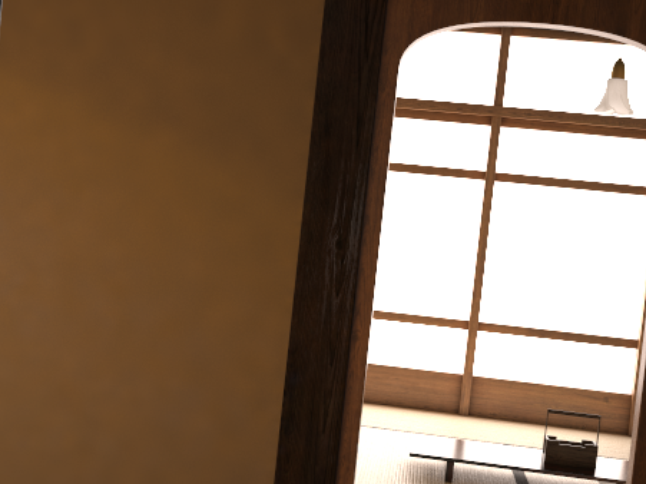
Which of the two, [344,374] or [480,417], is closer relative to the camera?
[344,374]

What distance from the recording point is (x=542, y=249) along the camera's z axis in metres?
12.7

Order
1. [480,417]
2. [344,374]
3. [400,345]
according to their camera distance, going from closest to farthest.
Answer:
[344,374], [480,417], [400,345]

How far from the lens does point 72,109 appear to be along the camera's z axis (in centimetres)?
448

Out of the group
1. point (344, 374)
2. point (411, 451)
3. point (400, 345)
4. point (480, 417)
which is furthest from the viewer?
point (400, 345)

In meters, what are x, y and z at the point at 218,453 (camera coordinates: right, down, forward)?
(-0.37, 0.75, 4.45)

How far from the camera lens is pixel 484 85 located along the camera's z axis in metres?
12.8

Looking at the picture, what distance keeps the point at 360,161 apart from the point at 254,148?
371mm

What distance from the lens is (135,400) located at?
4471mm

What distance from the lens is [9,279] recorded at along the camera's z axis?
451 centimetres

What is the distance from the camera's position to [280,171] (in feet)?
14.5

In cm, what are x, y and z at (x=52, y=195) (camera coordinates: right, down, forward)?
(-97, -17, 449)

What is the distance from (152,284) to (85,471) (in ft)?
2.37

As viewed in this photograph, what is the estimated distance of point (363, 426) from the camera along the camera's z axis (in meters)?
7.62

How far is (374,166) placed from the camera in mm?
4395

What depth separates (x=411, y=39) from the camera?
438 centimetres

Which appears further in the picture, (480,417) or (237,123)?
(480,417)

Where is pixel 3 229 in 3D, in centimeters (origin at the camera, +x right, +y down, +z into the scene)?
(-115, -4, 450)

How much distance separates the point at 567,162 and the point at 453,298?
1.75m

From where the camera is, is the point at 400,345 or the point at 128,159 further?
the point at 400,345

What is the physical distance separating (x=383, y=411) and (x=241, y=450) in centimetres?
394

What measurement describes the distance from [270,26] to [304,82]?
9.0 inches

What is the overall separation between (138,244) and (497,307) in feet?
28.3
